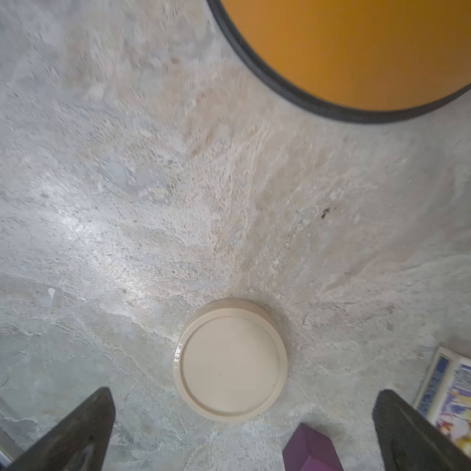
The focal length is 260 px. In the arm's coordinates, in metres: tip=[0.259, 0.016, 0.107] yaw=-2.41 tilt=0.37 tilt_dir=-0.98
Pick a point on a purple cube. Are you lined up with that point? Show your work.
Purple cube: pixel (308, 452)
Going straight down, the gripper lands at: (238, 312)
Error right in the picture ≈ 0.050 m
Error up in the picture ≈ -0.092 m
Picture right, in the arm's axes = (cos(yaw), sin(yaw)) = (cos(-2.41), sin(-2.41)) = (-0.744, -0.668)
Picture up, in the arm's axes = (-sin(yaw), cos(yaw)) = (0.668, -0.744)
Move = error right × picture right + error up × picture up = 0.050 × (-0.744, -0.668) + (-0.092) × (0.668, -0.744) = (-0.099, 0.035) m
Goal = tip + move = (0.259, 0.016) + (-0.099, 0.035) = (0.160, 0.051) m
Distance to move = √((-0.099)² + 0.035²) = 0.105 m
Lined up (within 0.02 m)? 0.105 ≥ 0.02, so no
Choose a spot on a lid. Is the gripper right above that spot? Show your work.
Lid: pixel (230, 355)
Going straight down, the gripper lands at: (238, 312)
Error right in the picture ≈ -0.006 m
Error up in the picture ≈ -0.031 m
Picture right, in the arm's axes = (cos(yaw), sin(yaw)) = (cos(-2.41), sin(-2.41)) = (-0.744, -0.668)
Picture up, in the arm's axes = (-sin(yaw), cos(yaw)) = (0.668, -0.744)
Move = error right × picture right + error up × picture up = -0.006 × (-0.744, -0.668) + (-0.031) × (0.668, -0.744) = (-0.016, 0.027) m
Goal = tip + move = (0.259, 0.016) + (-0.016, 0.027) = (0.243, 0.043) m
Distance to move = √((-0.016)² + 0.027²) = 0.031 m
Lined up (within 0.02 m)? 0.031 ≥ 0.02, so no
